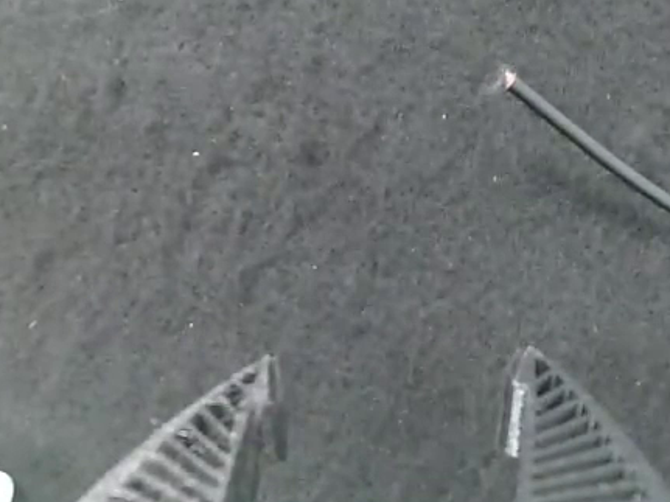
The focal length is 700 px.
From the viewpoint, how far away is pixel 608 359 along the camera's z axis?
0.498ft

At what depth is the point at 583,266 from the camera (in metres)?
0.157

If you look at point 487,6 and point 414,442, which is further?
point 487,6

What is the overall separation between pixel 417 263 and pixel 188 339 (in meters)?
0.054

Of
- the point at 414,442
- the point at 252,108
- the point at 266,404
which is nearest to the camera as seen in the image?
the point at 266,404

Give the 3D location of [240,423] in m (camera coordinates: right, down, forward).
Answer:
(-0.014, 0.026, 0.106)

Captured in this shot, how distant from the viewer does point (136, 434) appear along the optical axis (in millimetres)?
154

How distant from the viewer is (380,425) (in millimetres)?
151

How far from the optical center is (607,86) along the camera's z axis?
16.7 centimetres

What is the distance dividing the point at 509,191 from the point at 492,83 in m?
0.027

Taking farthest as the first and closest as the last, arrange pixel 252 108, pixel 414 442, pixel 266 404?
pixel 252 108, pixel 414 442, pixel 266 404

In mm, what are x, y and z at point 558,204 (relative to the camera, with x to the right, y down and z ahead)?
(51, -11, 161)

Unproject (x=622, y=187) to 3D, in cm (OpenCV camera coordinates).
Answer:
(6.5, -1.4, 16.1)

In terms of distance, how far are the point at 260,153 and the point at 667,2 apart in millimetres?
103

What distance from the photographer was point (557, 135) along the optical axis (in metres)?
0.165

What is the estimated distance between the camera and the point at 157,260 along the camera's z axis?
0.163 m

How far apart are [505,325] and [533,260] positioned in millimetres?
16

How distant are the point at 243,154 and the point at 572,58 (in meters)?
0.081

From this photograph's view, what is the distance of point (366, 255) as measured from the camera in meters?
0.161

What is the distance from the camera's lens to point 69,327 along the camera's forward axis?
6.33 inches

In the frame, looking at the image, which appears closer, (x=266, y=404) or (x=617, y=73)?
(x=266, y=404)

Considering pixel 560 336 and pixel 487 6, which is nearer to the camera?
pixel 560 336
